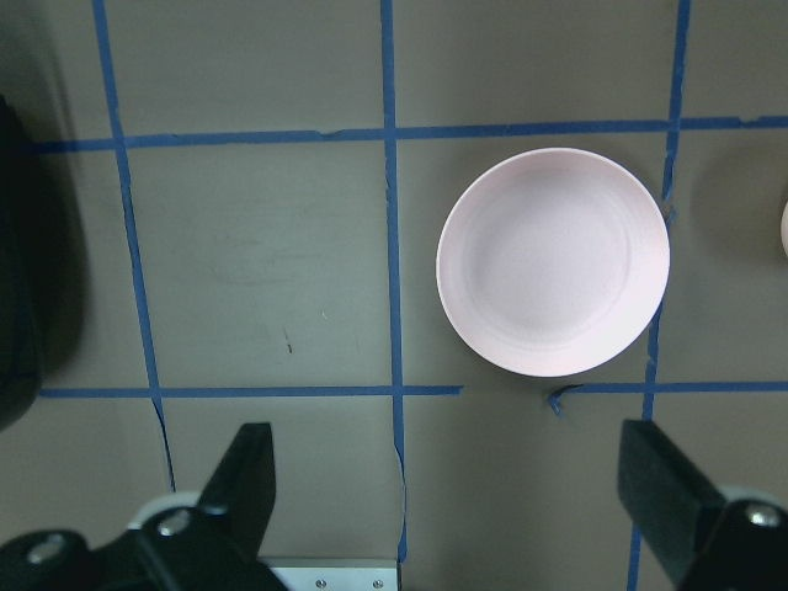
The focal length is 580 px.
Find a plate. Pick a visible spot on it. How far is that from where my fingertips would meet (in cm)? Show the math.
Where the fingertips would meet: pixel (445, 433), depth ≈ 15.9 cm
Plate: pixel (550, 267), depth ≈ 51.1 cm
Forward = object depth - fingertip depth = 51.1 - 15.9 = 35.2 cm
Right of the fingertips ≈ 11.9 cm
Down from the fingertips ≈ -6.1 cm
Straight-line distance = √(forward² + right² + down²) = √(35.2² + 11.9² + (-6.1)²) = 37.7 cm
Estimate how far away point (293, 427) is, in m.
0.566
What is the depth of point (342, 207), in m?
0.510
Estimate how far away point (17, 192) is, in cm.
51.6
